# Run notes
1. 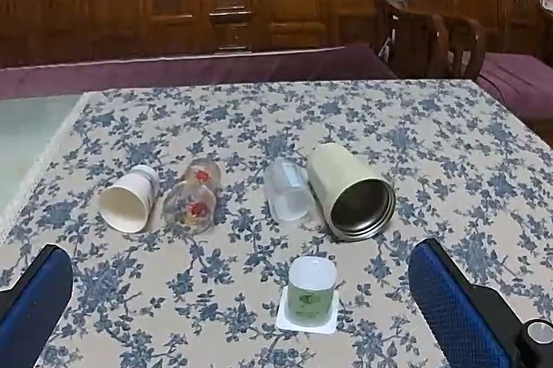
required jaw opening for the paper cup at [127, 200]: 7cm.
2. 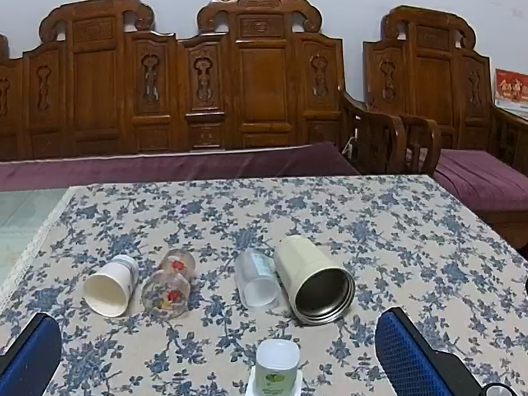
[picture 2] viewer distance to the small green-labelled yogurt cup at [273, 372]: 38cm.
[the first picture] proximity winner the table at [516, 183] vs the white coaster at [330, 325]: The white coaster.
